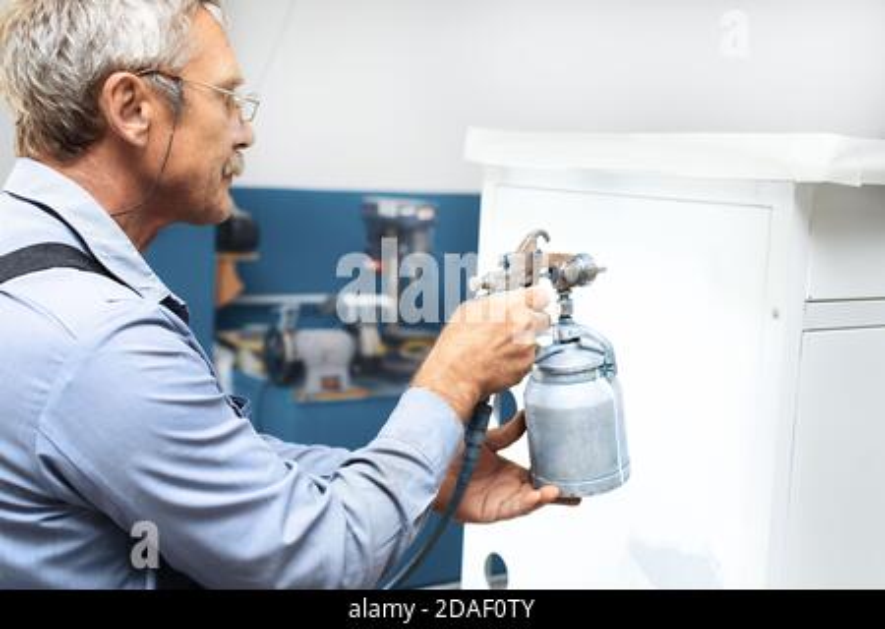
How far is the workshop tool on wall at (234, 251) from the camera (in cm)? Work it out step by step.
Opposite edges: (235, 206), (234, 300)
Physical size: about 24.1 cm
Apparent size = sqrt((235 - 234)^2 + (300 - 206)^2) = 94 px
Focal length: about 900 px
Depth = focal length * physical size / apparent size = 900 * 24.1 / 94 = 230.7 cm
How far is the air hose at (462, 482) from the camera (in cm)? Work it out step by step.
Opposite edges: (489, 397), (390, 589)
Physical size: about 21.4 cm
Apparent size = sqrt((489 - 390)^2 + (589 - 397)^2) = 216 px
Depth = focal length * physical size / apparent size = 900 * 21.4 / 216 = 89.2 cm
